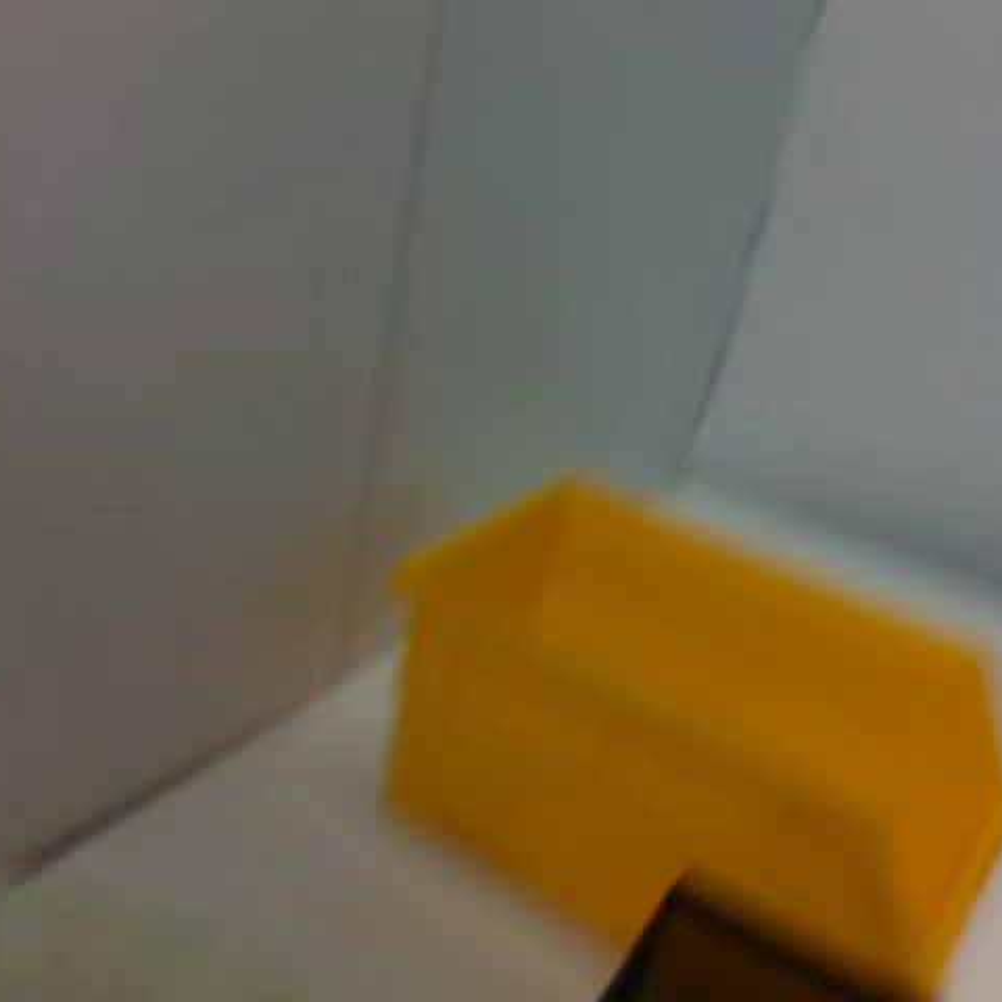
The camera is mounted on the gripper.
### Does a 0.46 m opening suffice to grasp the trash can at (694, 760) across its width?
yes

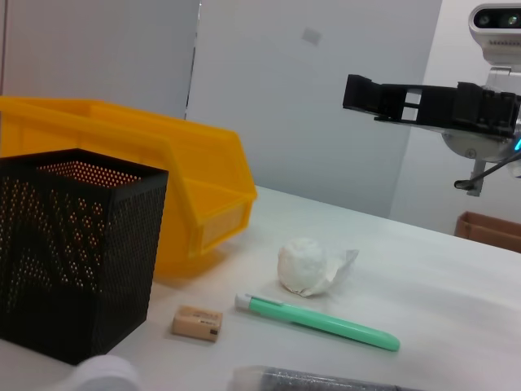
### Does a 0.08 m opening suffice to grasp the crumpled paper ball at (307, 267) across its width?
yes

